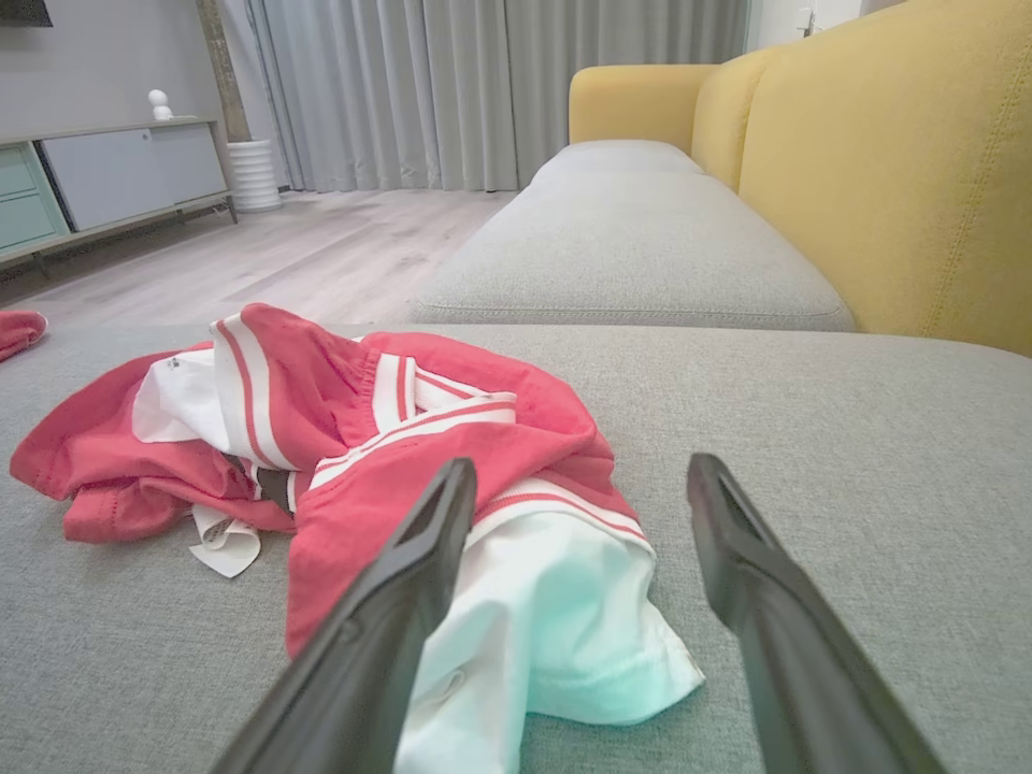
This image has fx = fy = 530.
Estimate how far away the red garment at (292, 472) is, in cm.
22.6
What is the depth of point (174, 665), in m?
0.185
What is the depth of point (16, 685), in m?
0.179
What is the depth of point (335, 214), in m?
2.895
